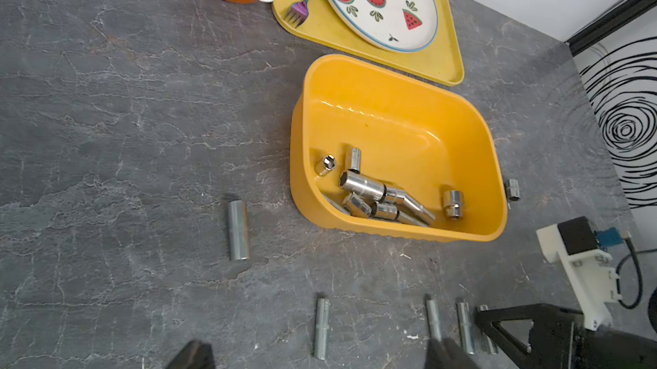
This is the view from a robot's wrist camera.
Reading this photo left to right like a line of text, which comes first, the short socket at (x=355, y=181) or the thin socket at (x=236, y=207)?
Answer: the thin socket
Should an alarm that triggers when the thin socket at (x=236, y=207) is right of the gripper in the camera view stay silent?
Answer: yes
